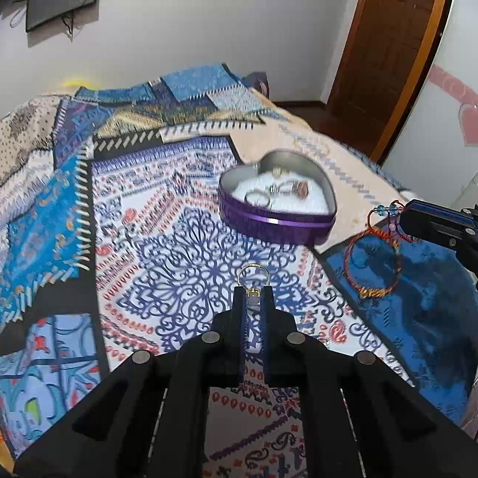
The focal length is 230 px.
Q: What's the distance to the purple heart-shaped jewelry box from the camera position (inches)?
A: 6.7 inches
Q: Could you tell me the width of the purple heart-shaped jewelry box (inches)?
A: 3.7 inches
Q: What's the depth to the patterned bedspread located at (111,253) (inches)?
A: 6.0 inches
